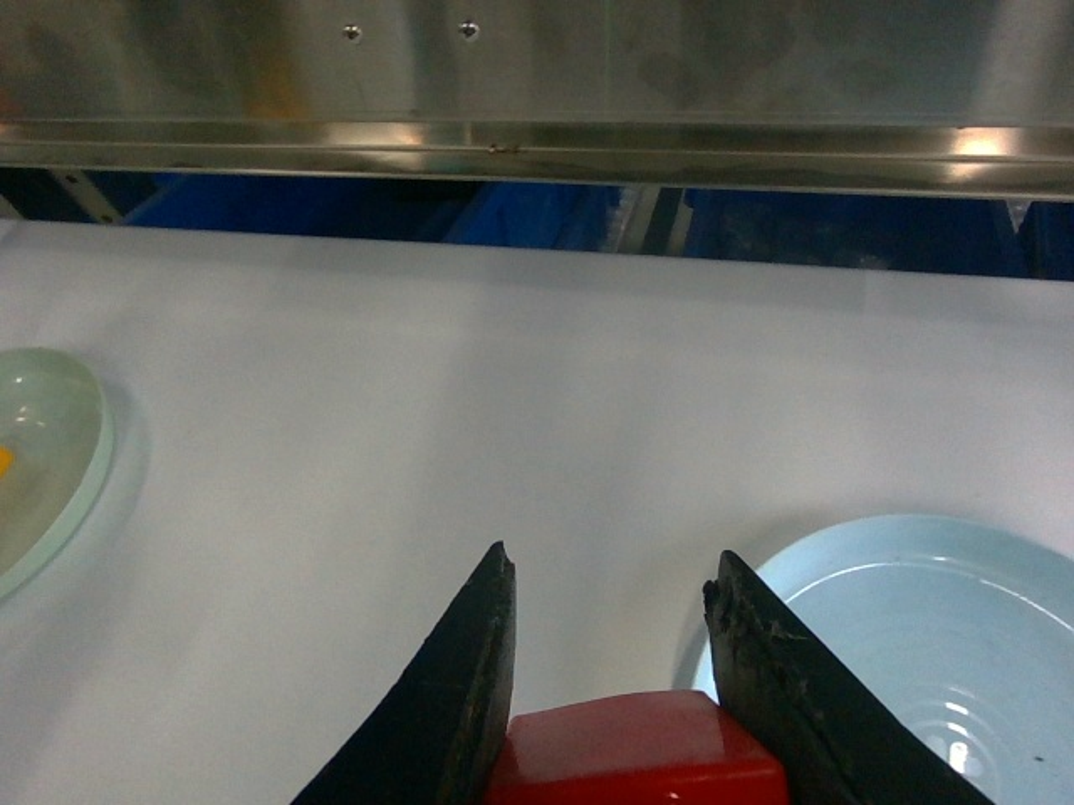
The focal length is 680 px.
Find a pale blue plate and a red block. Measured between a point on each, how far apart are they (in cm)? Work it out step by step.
Pale blue plate: pixel (940, 619), depth ≈ 26.4 cm
Red block: pixel (636, 745), depth ≈ 7.8 cm
Gap in the image plane ≈ 15.0 cm
Depth gap = 26.4 - 7.8 = 18.6 cm
Distance = sqrt(gap in the image plane^2 + depth gap^2) = sqrt(15.0^2 + 18.6^2) = 23.9 cm
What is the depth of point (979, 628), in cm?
26.0
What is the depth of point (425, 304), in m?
0.42
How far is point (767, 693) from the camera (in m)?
0.08
